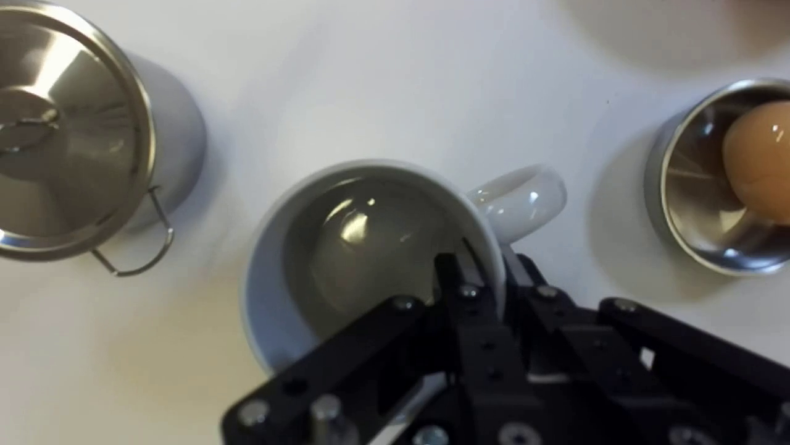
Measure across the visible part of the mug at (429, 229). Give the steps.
Real size ≈ 13.1 cm
Opposite edges: (240, 288), (565, 188)
Apparent size = √((565 − 240)² + (288 − 188)²) = 340 px
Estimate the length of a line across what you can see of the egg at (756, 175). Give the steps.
Real size ≈ 5.1 cm
Opposite edges: (756, 107), (756, 213)
Apparent size = 213 − 107 = 106 px
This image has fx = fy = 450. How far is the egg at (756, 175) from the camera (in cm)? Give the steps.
Depth = focal length × real size / apparent size = 450 × 5.1 / 106 = 21.7 cm
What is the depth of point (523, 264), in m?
0.151
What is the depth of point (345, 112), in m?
0.243
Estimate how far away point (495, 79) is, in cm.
24.1
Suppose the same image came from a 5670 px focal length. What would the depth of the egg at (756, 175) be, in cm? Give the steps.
Depth = focal length × real size / apparent size = 5670 × 5.1 / 106 = 272.8 cm
